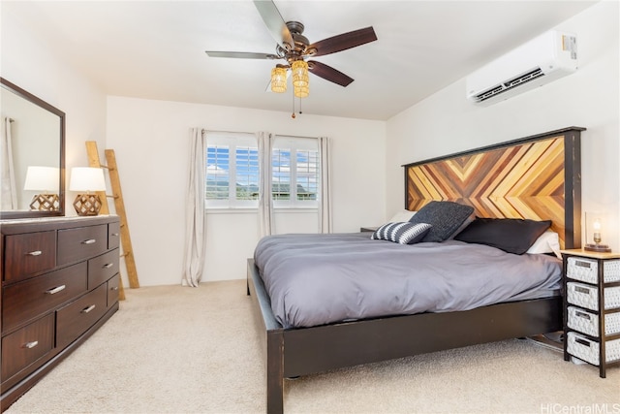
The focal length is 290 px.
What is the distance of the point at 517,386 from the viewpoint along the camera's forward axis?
164cm

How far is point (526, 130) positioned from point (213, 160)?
139 inches

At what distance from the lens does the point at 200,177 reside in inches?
151

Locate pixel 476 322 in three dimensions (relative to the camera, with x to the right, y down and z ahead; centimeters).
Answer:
(100, 70, 175)

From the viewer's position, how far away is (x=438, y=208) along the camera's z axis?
2873 mm

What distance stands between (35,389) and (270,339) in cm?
142

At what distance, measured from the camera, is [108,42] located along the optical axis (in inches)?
96.5

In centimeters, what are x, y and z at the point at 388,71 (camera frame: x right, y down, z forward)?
(81, -139, 298)

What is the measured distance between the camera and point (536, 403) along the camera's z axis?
1.49 meters

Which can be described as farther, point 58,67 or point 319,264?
point 58,67

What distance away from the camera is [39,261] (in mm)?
1756

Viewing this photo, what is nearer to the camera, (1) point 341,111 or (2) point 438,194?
(2) point 438,194

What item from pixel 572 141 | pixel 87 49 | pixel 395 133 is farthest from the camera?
pixel 395 133

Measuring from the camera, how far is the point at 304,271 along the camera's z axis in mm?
1537

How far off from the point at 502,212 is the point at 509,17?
1599 millimetres

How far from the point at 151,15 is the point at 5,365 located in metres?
2.32

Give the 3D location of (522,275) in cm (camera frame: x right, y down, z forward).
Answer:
(137, 44, 187)

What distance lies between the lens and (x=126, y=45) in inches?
98.3

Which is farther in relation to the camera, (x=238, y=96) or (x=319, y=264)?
(x=238, y=96)

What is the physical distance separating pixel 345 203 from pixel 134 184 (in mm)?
2934

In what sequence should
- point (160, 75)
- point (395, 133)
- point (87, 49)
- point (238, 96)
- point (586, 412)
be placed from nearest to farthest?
point (586, 412) < point (87, 49) < point (160, 75) < point (238, 96) < point (395, 133)

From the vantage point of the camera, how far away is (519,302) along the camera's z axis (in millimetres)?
1865

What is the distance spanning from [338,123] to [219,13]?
2666 millimetres
